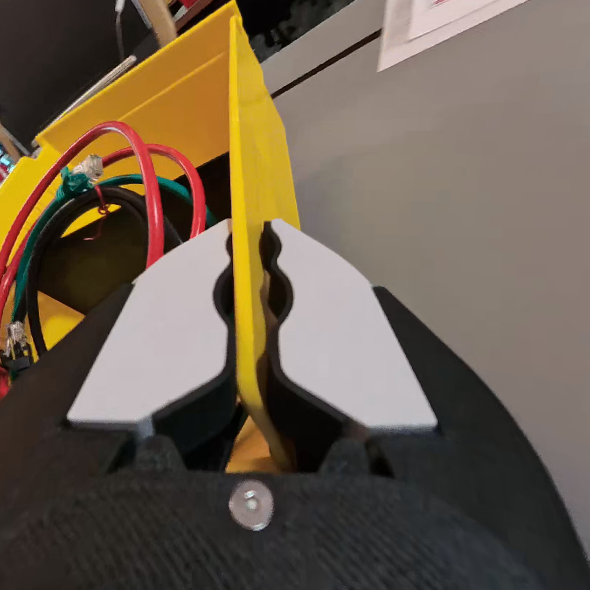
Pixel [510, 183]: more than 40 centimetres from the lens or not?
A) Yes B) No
B) No
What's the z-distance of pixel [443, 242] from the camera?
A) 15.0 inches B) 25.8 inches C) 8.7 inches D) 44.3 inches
C) 8.7 inches
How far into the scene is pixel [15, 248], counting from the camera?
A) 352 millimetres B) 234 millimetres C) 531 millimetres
B) 234 millimetres
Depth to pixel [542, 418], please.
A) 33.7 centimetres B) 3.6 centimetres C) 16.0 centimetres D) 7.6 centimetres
C) 16.0 centimetres
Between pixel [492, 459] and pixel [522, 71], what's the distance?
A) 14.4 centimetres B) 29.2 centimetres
B) 29.2 centimetres
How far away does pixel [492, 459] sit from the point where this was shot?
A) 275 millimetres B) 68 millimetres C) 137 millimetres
B) 68 millimetres
